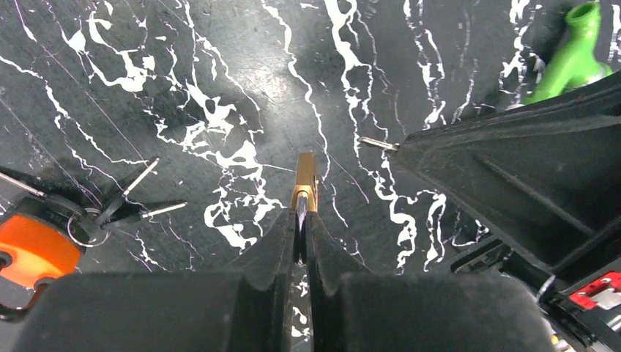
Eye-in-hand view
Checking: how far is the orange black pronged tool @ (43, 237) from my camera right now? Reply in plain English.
The estimated depth of the orange black pronged tool @ (43, 237) from the camera is 6.9 inches.

